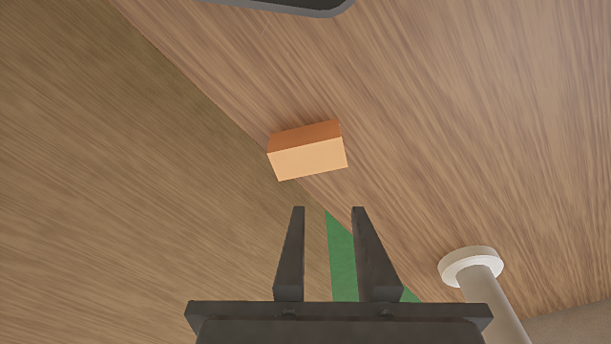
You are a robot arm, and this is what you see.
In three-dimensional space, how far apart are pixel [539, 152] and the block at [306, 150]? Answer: 26 centimetres.
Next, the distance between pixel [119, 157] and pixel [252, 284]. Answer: 39 centimetres.
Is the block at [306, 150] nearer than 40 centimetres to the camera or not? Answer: Yes.
